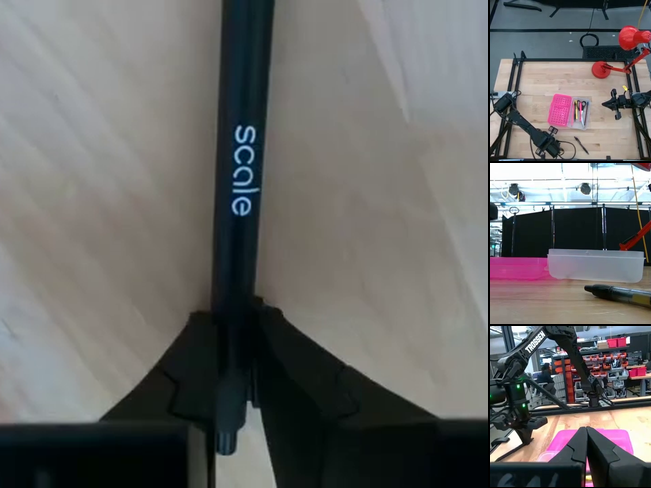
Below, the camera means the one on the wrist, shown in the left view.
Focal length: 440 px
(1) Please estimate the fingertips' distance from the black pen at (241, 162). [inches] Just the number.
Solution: 1.9
